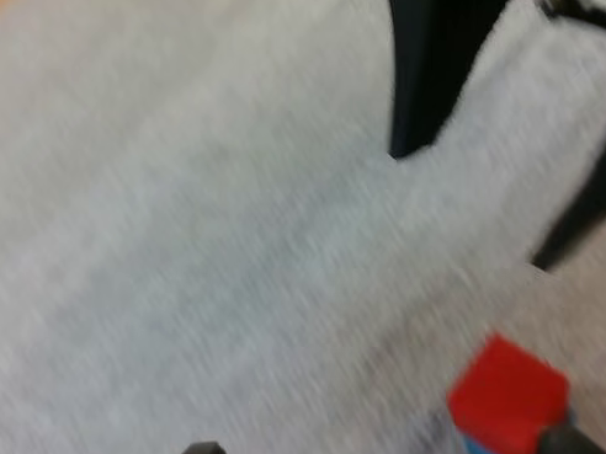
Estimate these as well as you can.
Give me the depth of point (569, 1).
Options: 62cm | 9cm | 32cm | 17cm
17cm

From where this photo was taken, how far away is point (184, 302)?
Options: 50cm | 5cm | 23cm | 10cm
50cm

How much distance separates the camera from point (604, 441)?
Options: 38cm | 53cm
38cm

